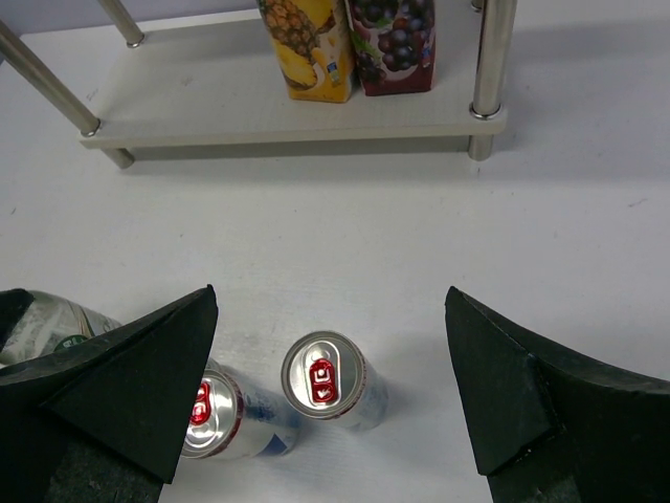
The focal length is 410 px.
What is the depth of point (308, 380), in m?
0.247
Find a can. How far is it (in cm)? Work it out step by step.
Pixel: (331, 385)
Edge pixels: (325, 419), (348, 339)
Apparent size = √((348 − 325)² + (419 − 339)²) = 83 px
True size ≈ 4.8 cm
Depth = focal length × true size ÷ apparent size = 410 × 4.8 ÷ 83 = 23.7 cm
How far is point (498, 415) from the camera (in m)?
0.095
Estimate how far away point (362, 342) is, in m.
0.385
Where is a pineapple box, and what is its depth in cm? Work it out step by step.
Pixel: (308, 30)
Edge pixels: (275, 51), (352, 51)
Apparent size = 352 − 275 = 77 px
True size ≈ 7.4 cm
Depth = focal length × true size ÷ apparent size = 410 × 7.4 ÷ 77 = 39.4 cm
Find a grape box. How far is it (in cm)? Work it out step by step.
Pixel: (392, 30)
Edge pixels: (354, 48), (434, 48)
Apparent size = 434 − 354 = 80 px
True size ≈ 7.6 cm
Depth = focal length × true size ÷ apparent size = 410 × 7.6 ÷ 80 = 39.0 cm
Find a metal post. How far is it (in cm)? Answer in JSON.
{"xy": [119, 16], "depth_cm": 53.2}
